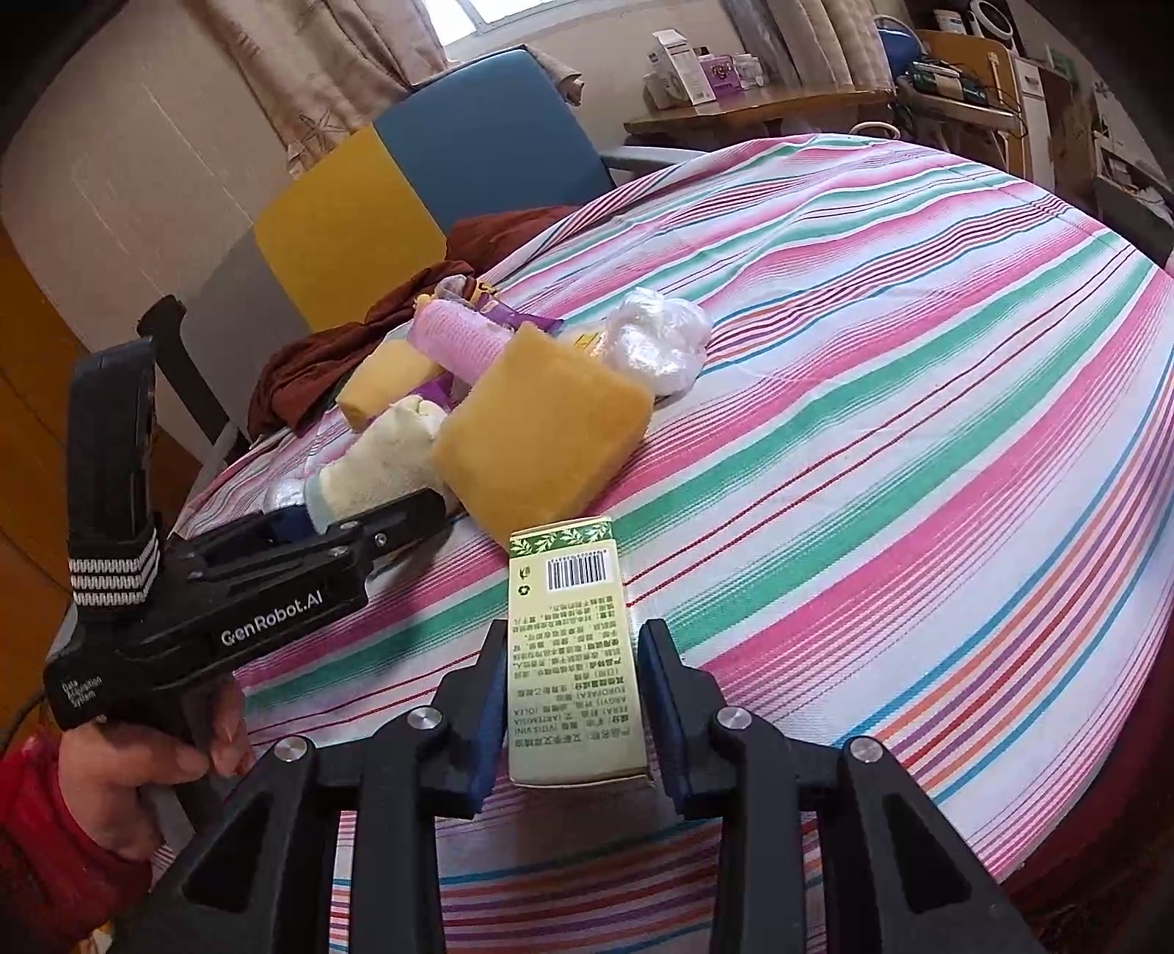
width of the green printed box at (573,624) - 2.9 centimeters.
